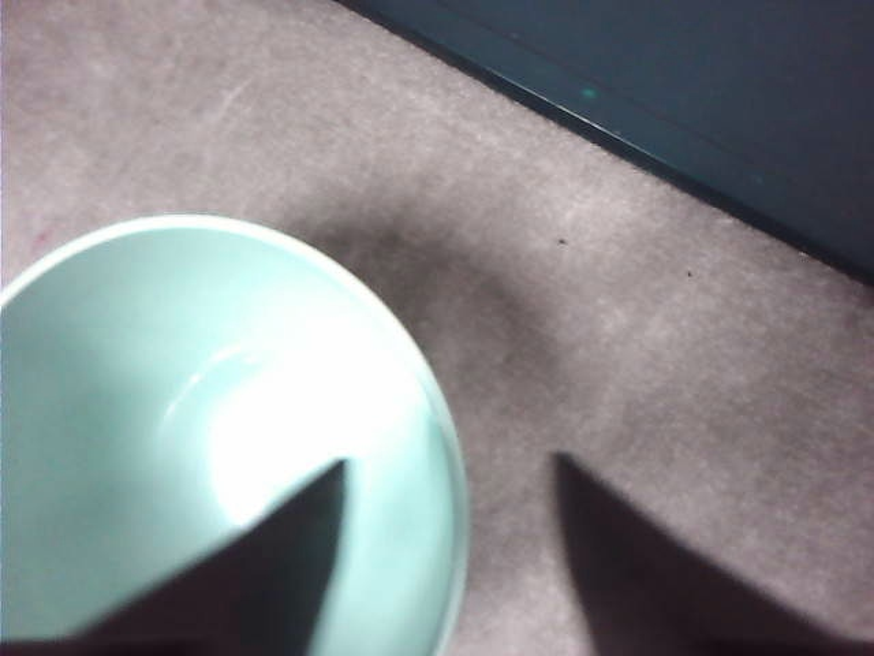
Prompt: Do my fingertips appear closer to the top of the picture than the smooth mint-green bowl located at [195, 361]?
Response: No.

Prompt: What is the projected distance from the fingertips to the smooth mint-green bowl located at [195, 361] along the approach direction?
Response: 4.8 cm.

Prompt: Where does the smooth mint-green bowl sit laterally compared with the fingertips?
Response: Left by 6.9 cm.

